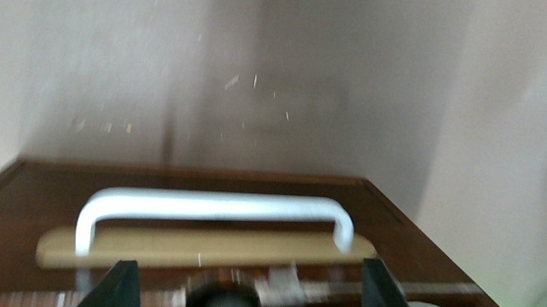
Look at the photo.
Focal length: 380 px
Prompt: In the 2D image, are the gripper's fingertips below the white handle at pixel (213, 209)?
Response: Yes.

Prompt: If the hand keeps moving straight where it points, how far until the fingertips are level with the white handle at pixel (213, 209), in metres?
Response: Roughly 0.068 m.

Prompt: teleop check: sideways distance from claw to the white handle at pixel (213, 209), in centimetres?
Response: 2.7 cm to the left, roughly.

